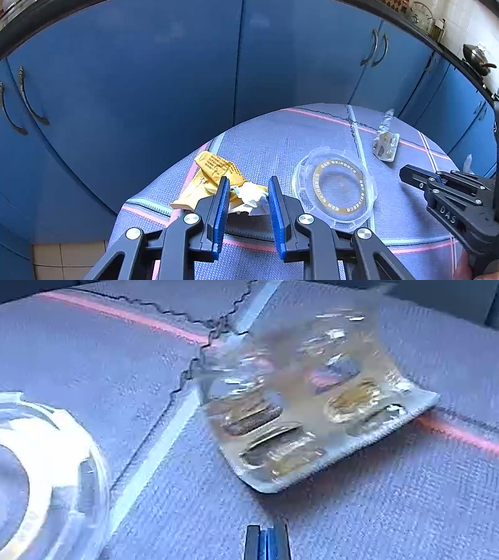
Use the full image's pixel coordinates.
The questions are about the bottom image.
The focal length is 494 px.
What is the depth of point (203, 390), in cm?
17.4
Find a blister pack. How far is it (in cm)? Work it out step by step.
Pixel: (313, 403)
Endpoints: (213, 435), (387, 351)
Apparent size = sqrt((387 - 213)**2 + (435 - 351)**2) = 193 px
True size ~ 6.7 cm
Distance from the camera = focal length * true size / apparent size = 494 * 6.7 / 193 = 17.1 cm
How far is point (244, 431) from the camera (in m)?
0.155
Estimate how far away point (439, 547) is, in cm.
13.8
